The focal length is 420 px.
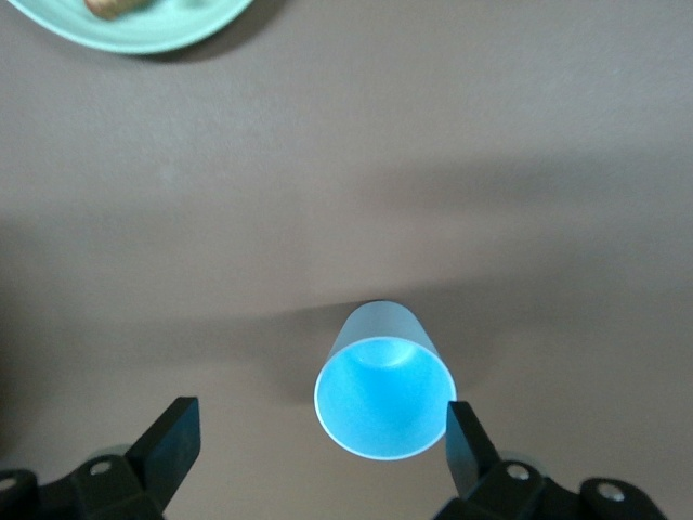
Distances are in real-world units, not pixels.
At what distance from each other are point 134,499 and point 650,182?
0.326m

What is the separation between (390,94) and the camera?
10.41 inches

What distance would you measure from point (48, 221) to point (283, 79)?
0.627ft

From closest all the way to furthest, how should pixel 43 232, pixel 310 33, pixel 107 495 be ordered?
pixel 107 495
pixel 310 33
pixel 43 232

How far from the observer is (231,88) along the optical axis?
0.265 m

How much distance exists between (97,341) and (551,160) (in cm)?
34.8

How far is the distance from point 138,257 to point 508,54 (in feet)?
0.918

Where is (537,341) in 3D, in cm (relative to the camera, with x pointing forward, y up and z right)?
(30.8, -5.7, 13.9)

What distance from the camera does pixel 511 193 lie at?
0.918 ft

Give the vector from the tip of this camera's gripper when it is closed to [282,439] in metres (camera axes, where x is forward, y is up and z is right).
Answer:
(0.171, -0.078, -0.044)

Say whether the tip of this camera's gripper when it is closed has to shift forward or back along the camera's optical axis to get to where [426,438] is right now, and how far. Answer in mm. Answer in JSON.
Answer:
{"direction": "forward", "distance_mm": 75}

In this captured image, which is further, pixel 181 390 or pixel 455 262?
pixel 181 390

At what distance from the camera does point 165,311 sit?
306 mm

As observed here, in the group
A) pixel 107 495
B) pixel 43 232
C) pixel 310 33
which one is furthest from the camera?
pixel 43 232

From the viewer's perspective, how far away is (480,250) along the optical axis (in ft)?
0.954

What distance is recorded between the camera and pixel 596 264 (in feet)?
0.958

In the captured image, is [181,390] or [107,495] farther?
[181,390]

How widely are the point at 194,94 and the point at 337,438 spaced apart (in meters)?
0.228

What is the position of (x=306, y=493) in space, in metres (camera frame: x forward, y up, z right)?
(0.349, -0.191, -0.036)

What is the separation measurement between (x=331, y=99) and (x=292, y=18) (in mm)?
52

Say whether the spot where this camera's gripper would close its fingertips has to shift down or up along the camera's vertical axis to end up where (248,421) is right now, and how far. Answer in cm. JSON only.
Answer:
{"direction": "down", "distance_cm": 6.2}

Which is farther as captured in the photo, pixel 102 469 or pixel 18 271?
pixel 18 271

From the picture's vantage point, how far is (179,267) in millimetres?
297

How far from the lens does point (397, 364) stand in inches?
12.16

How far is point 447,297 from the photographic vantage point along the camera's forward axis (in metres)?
0.300

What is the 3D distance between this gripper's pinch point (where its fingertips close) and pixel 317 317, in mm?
144

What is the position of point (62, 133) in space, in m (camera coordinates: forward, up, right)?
(0.274, 0.086, -0.189)
